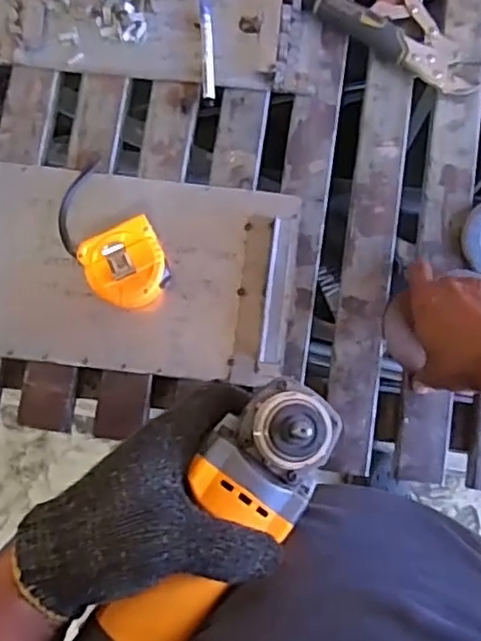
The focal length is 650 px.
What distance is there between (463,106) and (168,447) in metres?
0.526

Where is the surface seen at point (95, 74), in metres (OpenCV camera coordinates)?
(-0.153, -0.261, 0.705)

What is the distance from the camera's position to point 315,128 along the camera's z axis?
2.279ft

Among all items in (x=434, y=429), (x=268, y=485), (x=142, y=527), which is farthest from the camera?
(x=434, y=429)

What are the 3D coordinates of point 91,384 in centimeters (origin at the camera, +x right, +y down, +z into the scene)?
(-15.4, 6.7, 68.6)

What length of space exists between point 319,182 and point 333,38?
0.164m

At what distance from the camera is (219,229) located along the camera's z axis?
68.5cm

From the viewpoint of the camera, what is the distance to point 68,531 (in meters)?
0.339

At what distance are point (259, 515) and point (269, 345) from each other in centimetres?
31.2

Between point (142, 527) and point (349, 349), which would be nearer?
point (142, 527)

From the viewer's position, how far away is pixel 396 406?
2.218 feet

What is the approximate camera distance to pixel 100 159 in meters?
0.695

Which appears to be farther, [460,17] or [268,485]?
[460,17]

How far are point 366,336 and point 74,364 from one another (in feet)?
0.976

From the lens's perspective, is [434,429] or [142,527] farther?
[434,429]

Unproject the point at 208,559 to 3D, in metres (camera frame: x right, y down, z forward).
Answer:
(-0.016, 0.120, 0.326)

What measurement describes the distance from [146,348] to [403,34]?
42.4 cm

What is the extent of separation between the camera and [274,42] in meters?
0.699

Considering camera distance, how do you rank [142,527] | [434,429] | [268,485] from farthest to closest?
[434,429] > [268,485] > [142,527]

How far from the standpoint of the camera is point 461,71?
0.692 m

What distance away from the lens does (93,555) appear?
0.330m

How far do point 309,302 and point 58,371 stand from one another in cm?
26.4

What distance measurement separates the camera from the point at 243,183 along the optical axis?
0.692 meters
